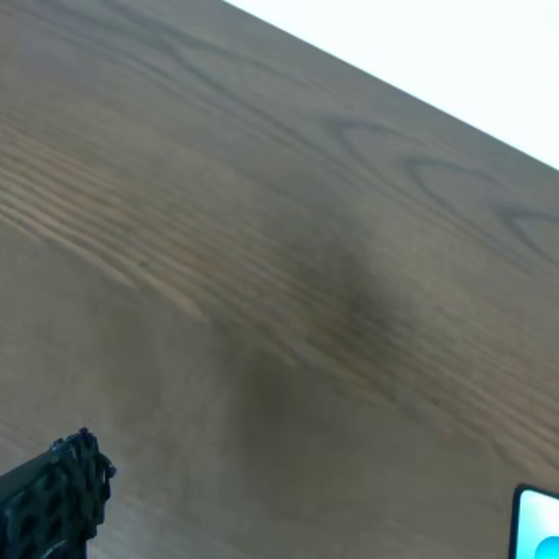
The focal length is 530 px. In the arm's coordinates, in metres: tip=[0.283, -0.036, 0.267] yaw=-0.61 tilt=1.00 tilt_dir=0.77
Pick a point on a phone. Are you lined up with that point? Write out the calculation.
Phone: at (542, 558)
Where the gripper would land if lowered straight down: (202, 555)
Offset right in the image ≈ 0.242 m
Offset up in the image ≈ 0.002 m
Image right, in the arm's axes = (cos(yaw), sin(yaw)) = (cos(-0.61), sin(-0.61)) = (0.820, -0.573)
Image up, in the arm's axes = (-sin(yaw), cos(yaw)) = (0.573, 0.820)
Move = offset right · image right + offset up · image up = 0.242 · (0.820, -0.573) + 0.002 · (0.573, 0.820) = (0.200, -0.137) m
Target = tip + move = (0.283, -0.036) + (0.200, -0.137) = (0.483, -0.173) m
Length of the move = √(0.200² + (-0.137)²) = 0.242 m
Lined up (within 0.02 m)? 0.242 ≥ 0.02, so no
